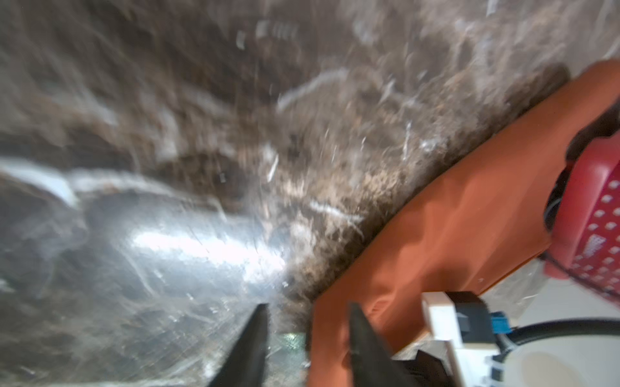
Estimate how far the skirt at (452, 217) sits to the left or right of the gripper tips. Measure in meters. Positive means right.
0.111
How far to go forward till I'm level with the skirt at (452, 217) in meters?
0.077
